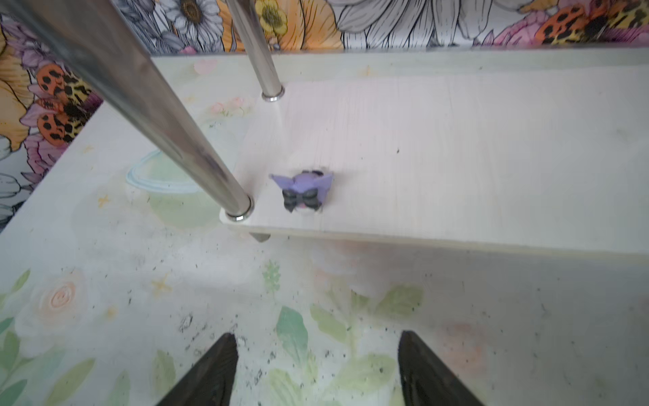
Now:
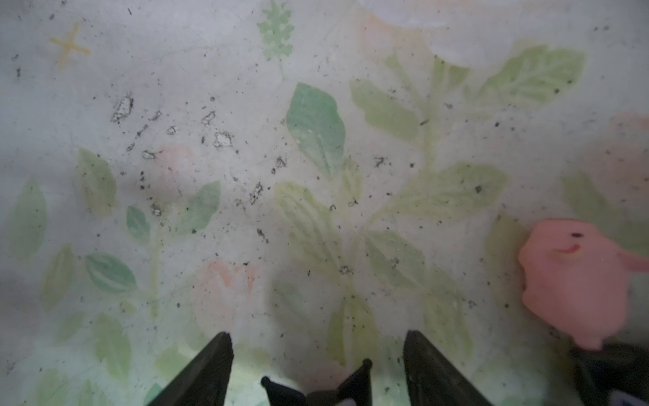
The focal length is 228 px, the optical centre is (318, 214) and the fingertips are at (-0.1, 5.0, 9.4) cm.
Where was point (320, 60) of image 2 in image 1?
[294, 292]
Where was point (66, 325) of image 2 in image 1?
out of view
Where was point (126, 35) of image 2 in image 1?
[193, 279]
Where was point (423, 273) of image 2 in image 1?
out of view
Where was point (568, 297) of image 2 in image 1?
out of view
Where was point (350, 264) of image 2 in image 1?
out of view
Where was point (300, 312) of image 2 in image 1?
out of view
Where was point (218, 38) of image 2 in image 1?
[241, 280]
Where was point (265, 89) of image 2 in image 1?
[265, 310]
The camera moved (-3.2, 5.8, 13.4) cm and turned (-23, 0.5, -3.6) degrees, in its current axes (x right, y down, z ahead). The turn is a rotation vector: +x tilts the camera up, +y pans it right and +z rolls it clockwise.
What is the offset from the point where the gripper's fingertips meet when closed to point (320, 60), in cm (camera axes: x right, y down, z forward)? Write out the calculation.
Same point in image 1: (294, 292)
Lens distortion: small, but non-square pixels can throw off triangulation
Depth by eye ~ 13.2 cm
Right of the camera ~ 0.2 cm
Down from the camera ~ -8.4 cm
Offset = (right, down, depth) - fingertips = (0.2, -8.4, 13.2) - (-0.1, 5.0, 9.4) = (0.3, -13.4, 3.8) cm
If I closed now, would that point be between the fingertips? no
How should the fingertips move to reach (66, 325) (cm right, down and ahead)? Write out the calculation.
Same point in image 1: out of view, so can't triangulate
Depth by eye ~ 13.8 cm
Right of the camera ~ -15.3 cm
Down from the camera ~ 6.3 cm
Offset = (right, down, depth) - fingertips = (-15.3, 6.3, 13.8) - (-0.1, 5.0, 9.4) = (-15.2, 1.3, 4.4) cm
If I closed now, would that point be between the fingertips? no
